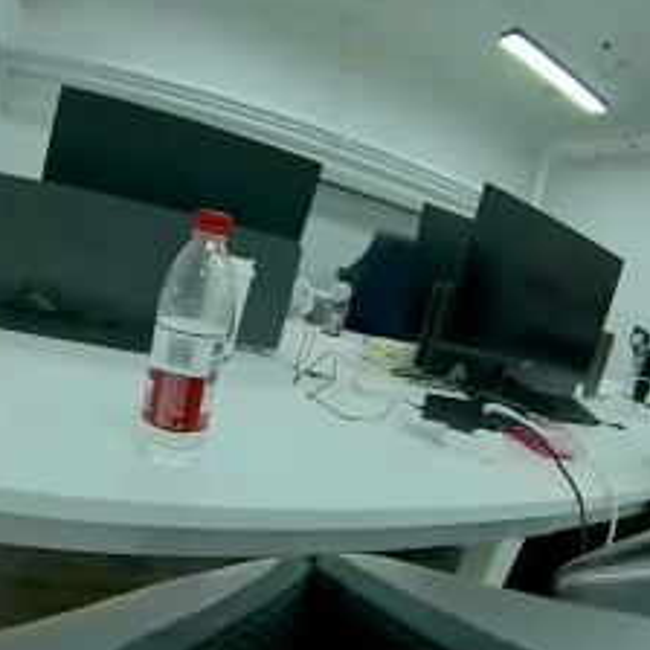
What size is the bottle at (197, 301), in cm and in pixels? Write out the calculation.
True size ≈ 22.4 cm
Opposite edges: (165, 461), (215, 214)
Apparent size = √((215 - 165)² + (461 - 214)²) = 252 px
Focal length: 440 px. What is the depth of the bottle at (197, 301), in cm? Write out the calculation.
Distance = focal length × true size / apparent size = 440 × 22.4 / 252 = 39.1 cm
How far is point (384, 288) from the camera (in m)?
1.814
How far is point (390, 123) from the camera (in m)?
3.845
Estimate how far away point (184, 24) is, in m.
3.028
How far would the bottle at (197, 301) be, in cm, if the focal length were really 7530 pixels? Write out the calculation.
Distance = focal length × true size / apparent size = 7530 × 22.4 / 252 = 669.3 cm
